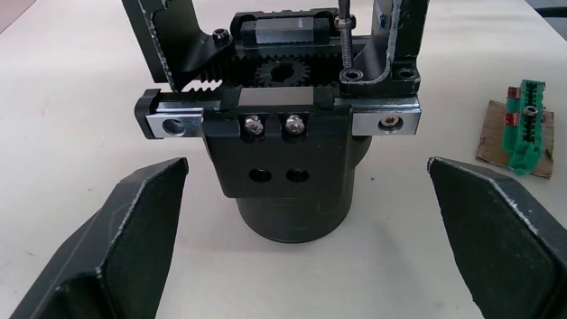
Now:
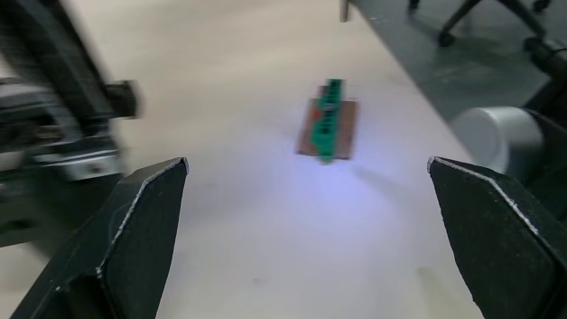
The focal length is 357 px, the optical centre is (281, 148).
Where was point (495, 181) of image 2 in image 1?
on the gripper
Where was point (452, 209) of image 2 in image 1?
on the gripper
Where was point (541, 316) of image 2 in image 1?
on the gripper
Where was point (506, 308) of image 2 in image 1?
on the gripper
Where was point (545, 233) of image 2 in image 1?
on the gripper
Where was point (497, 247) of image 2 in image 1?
on the gripper
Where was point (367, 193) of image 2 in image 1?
out of view
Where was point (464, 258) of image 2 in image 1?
on the gripper
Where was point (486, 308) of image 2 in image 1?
on the gripper
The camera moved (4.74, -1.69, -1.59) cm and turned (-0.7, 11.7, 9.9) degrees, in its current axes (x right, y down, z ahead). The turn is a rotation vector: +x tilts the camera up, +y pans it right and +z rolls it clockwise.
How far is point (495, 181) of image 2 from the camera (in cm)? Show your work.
In image 1: it moves with the camera, so can't triangulate
Estimated depth ≈ 7.5 cm
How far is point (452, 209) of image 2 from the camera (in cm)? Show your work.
In image 1: it moves with the camera, so can't triangulate
Estimated depth ≈ 8.8 cm
